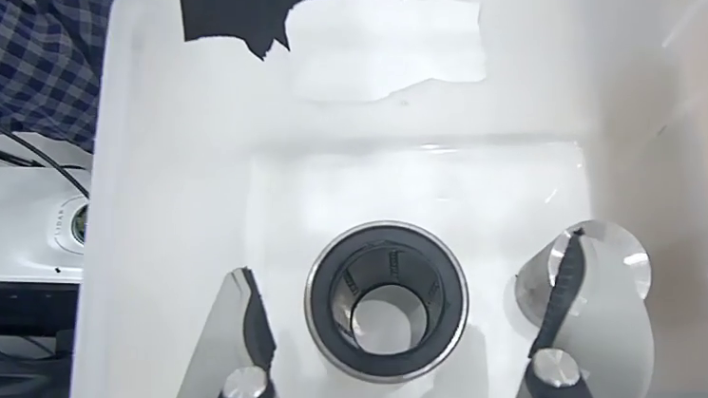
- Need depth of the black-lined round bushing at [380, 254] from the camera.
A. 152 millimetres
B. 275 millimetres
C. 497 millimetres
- A
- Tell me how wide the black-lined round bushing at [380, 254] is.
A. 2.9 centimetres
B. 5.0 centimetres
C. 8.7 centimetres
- B
